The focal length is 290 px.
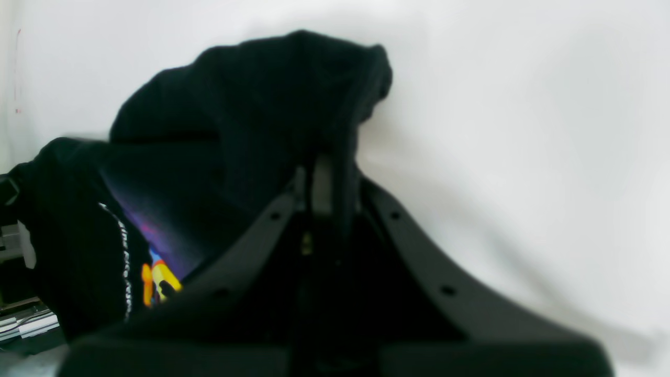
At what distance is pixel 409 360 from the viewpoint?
0.037 meters

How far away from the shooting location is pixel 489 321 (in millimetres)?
51

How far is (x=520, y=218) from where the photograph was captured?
13.5 centimetres

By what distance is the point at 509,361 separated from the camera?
36 mm

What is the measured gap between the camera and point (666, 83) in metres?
0.105

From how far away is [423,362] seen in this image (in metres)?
0.037
